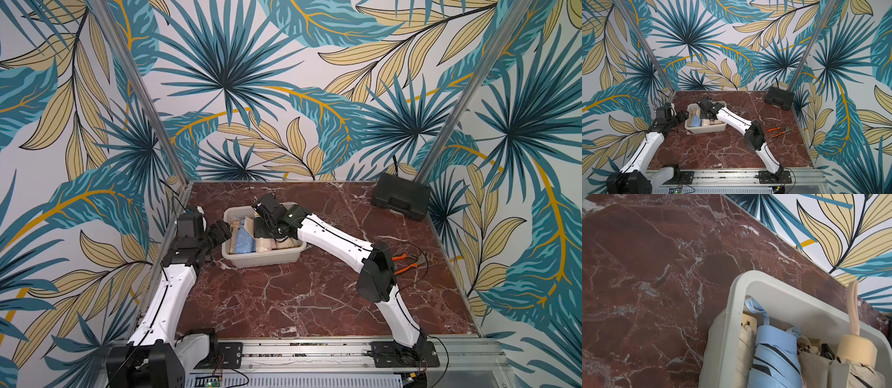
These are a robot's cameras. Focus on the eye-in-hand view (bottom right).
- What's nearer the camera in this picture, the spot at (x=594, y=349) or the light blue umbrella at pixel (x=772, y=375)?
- the light blue umbrella at pixel (x=772, y=375)
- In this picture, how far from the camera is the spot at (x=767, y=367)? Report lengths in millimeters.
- 161 millimetres
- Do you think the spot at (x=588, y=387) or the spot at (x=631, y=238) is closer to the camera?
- the spot at (x=588, y=387)
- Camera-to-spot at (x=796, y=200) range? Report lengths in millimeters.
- 431 millimetres
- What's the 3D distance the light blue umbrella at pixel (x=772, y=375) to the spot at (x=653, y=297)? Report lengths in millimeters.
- 207 millimetres
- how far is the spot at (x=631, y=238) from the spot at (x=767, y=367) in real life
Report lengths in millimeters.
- 284 millimetres
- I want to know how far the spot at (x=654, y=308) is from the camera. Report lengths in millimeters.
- 247 millimetres
